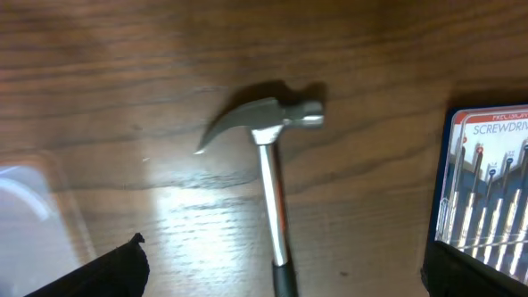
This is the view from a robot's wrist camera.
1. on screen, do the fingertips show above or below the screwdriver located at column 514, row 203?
Below
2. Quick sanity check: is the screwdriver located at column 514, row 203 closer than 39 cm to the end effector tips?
Yep
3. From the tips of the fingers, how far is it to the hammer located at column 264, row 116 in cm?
Around 7.5 cm
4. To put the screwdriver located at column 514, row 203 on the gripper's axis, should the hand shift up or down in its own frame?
Down
